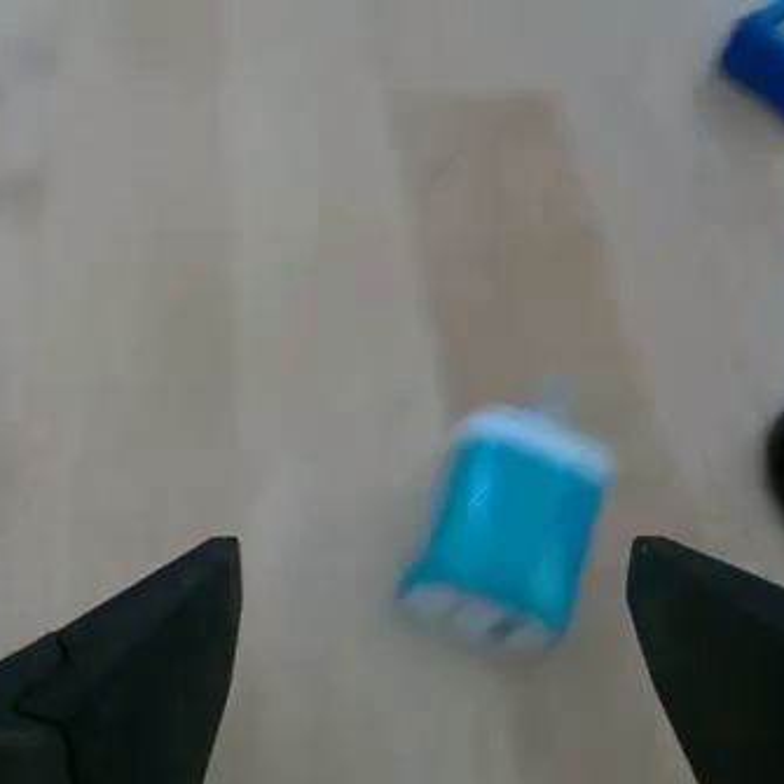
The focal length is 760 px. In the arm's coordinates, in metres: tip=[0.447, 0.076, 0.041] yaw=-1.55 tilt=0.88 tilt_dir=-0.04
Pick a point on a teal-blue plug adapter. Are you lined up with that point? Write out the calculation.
Teal-blue plug adapter: pixel (509, 532)
Spot straight below the gripper: (417, 596)
Gap right in the picture ≈ 0.014 m
Gap up in the picture ≈ 0.010 m
Picture right, in the arm's axes = (cos(yaw), sin(yaw)) = (cos(-1.55), sin(-1.55)) = (0.021, -1.000)
Picture up, in the arm's axes = (-sin(yaw), cos(yaw)) = (1.000, 0.021)
Move = gap right × picture right + gap up × picture up = 0.014 × (0.021, -1.000) + 0.010 × (1.000, 0.021) = (0.010, -0.014) m
New position = tip + move = (0.447, 0.076) + (0.010, -0.014) = (0.457, 0.062) m
Distance to move = √(0.010² + (-0.014)²) = 0.017 m
Lined up (within 0.02 m)? 0.017 < 0.02, so yes
